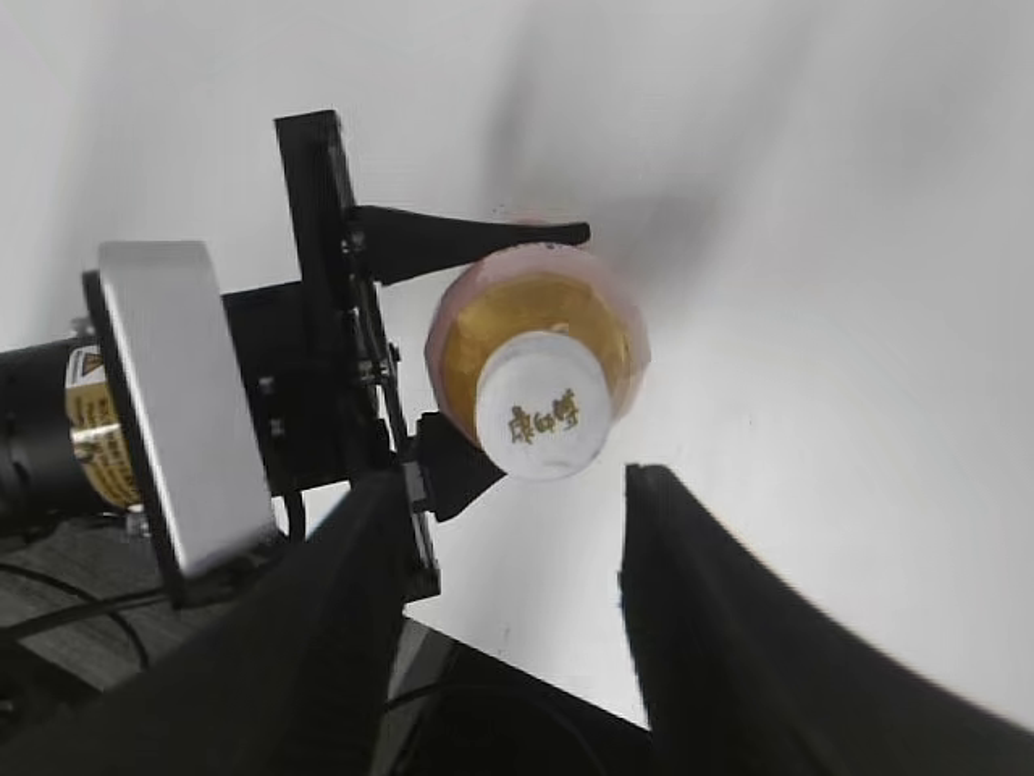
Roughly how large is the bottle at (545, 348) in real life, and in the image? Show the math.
Physical size ~ 6.3 cm
Endpoints: (462, 432), (614, 280)
Size in pixels = sqrt((614 - 462)**2 + (432 - 280)**2) = 215 px
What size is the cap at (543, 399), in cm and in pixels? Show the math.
Physical size ~ 3.3 cm
Endpoints: (543, 332), (543, 479)
Size in pixels = 479 - 332 = 147 px
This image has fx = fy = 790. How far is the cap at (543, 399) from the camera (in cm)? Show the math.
Distance from the camera = focal length * physical size / size in pixels = 790 * 3.3 / 147 = 17.7 cm
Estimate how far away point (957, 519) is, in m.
0.353
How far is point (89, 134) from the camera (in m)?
0.477
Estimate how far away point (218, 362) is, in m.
0.179
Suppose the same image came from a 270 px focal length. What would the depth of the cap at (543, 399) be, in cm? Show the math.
Distance from the camera = focal length * physical size / size in pixels = 270 * 3.3 / 147 = 6.1 cm
